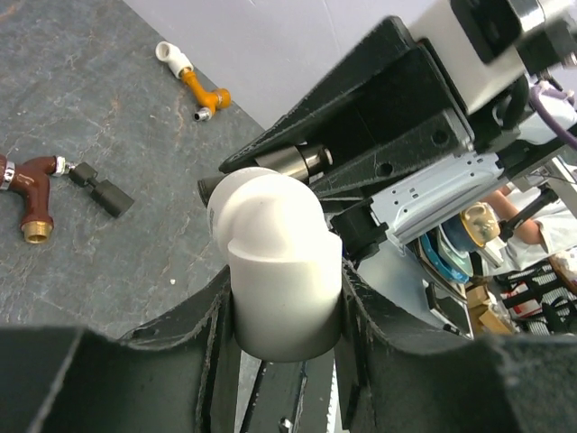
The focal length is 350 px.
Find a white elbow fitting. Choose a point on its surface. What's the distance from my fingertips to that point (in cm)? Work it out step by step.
Where the fingertips would meet: at (289, 262), depth ≈ 14.9 cm
White elbow fitting: at (274, 271), depth ≈ 9.6 cm
Forward = object depth − fingertip depth = 9.6 − 14.9 = -5.3 cm
Right of the fingertips ≈ -0.3 cm
Down from the fingertips ≈ -0.4 cm
Distance = √(forward² + right² + down²) = √((-5.3)² + (-0.3)² + (-0.4)²) = 5.3 cm
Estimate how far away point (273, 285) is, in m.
0.096
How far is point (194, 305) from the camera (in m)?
0.094
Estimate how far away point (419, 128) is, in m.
0.183
